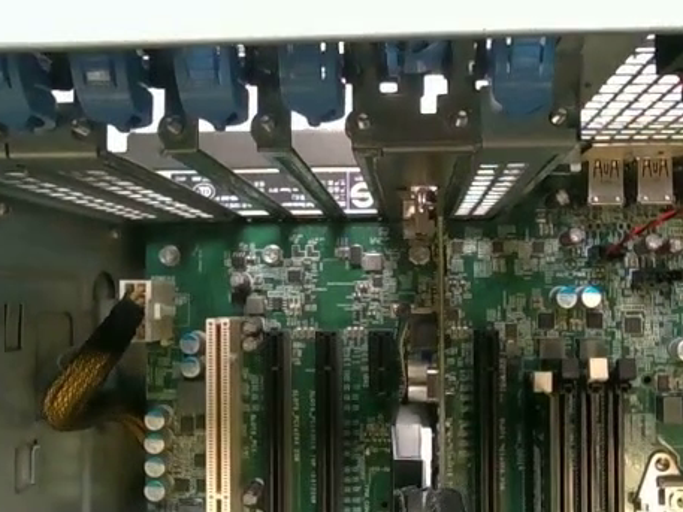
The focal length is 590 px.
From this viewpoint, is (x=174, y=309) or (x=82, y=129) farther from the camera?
(x=174, y=309)

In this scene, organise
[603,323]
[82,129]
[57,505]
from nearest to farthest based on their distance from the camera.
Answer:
[82,129] → [57,505] → [603,323]

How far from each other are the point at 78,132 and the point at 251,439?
144mm

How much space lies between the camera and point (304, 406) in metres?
0.232

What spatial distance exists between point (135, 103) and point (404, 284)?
135mm

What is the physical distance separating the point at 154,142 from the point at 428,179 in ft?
0.220

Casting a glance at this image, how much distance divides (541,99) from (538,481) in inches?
6.35

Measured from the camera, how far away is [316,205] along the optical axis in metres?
0.209

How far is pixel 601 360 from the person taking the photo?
0.202 m

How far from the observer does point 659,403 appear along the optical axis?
0.699 feet

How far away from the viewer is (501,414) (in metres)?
0.223

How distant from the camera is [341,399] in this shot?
0.752ft

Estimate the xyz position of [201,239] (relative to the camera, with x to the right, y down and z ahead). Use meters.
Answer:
(-0.056, -0.006, 0.243)

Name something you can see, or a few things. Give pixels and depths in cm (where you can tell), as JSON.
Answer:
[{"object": "motherboard", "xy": [582, 266], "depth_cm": 22.4}, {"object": "gpu", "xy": [443, 348]}]

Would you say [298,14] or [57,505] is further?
[57,505]

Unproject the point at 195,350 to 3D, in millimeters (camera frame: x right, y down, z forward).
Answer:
(-57, 37, 232)

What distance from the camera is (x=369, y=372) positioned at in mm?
225

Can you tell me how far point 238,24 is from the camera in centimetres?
8.7
